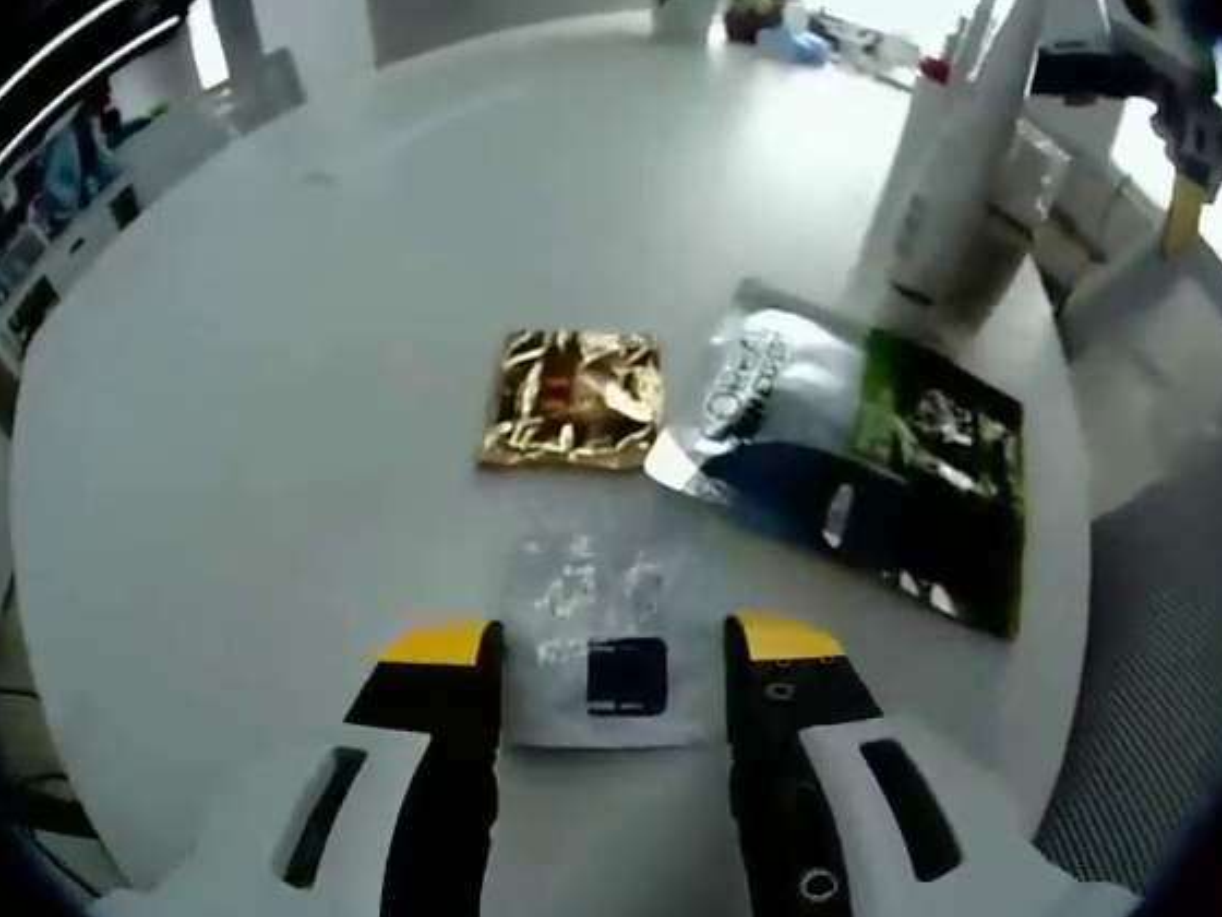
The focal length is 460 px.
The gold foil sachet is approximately 6.3 cm in width.
